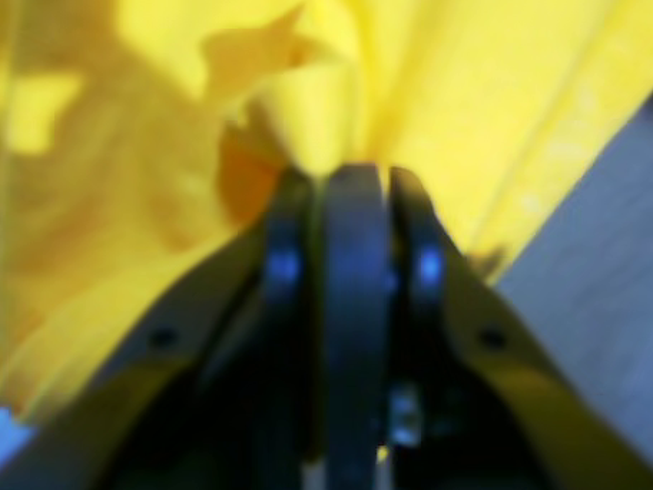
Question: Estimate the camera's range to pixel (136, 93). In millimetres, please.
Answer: 153 mm

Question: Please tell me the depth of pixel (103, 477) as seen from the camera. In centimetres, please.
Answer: 7 cm

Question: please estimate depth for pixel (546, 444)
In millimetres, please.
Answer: 69 mm

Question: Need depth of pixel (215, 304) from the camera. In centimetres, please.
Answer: 9 cm

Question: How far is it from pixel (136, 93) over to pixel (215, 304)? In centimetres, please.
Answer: 7 cm

